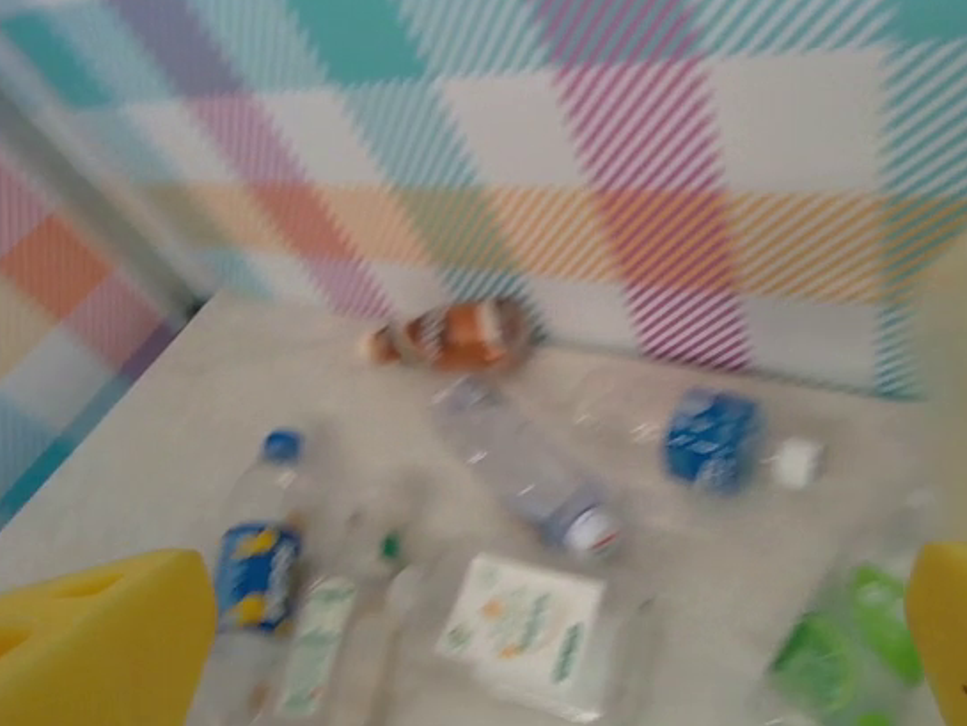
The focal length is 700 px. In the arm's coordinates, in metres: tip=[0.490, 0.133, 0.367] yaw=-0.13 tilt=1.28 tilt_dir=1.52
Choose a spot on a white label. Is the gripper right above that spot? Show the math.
White label: pixel (522, 620)
Spot straight below the gripper: below the picture
Error right in the picture ≈ -0.100 m
Error up in the picture ≈ 0.126 m
Picture right, in the arm's axes = (cos(yaw), sin(yaw)) = (cos(-0.13), sin(-0.13)) = (0.992, -0.130)
Picture up, in the arm's axes = (-sin(yaw), cos(yaw)) = (0.130, 0.992)
Move = error right · picture right + error up · picture up = -0.100 · (0.992, -0.130) + 0.126 · (0.130, 0.992) = (-0.083, 0.138) m
Target = tip + move = (0.490, 0.133) + (-0.083, 0.138) = (0.407, 0.271) m
Distance to move = √((-0.083)² + 0.138²) = 0.161 m
Lined up (within 0.02 m)? 0.161 ≥ 0.02, so no
